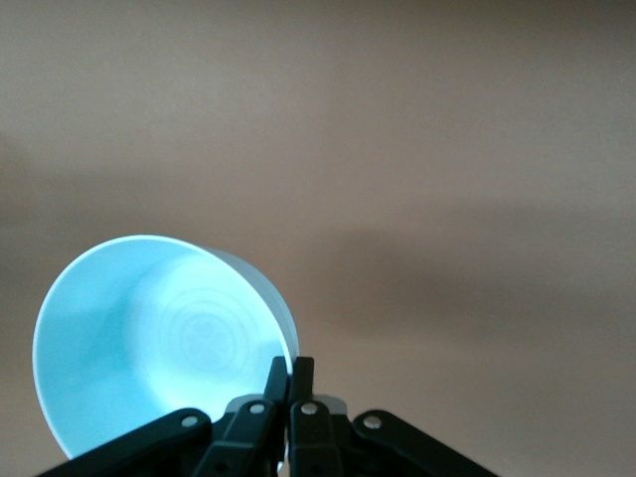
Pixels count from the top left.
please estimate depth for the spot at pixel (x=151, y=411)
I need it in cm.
Close to 19.1cm.

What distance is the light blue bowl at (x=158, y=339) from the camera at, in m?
Depth: 0.196m.

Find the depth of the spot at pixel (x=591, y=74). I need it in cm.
Close to 37.9cm.

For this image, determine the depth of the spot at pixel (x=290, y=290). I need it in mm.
Somewhere near 464mm.

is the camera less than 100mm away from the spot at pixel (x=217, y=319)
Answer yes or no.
No.

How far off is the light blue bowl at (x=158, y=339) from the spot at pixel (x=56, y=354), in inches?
Estimated: 1.7in.

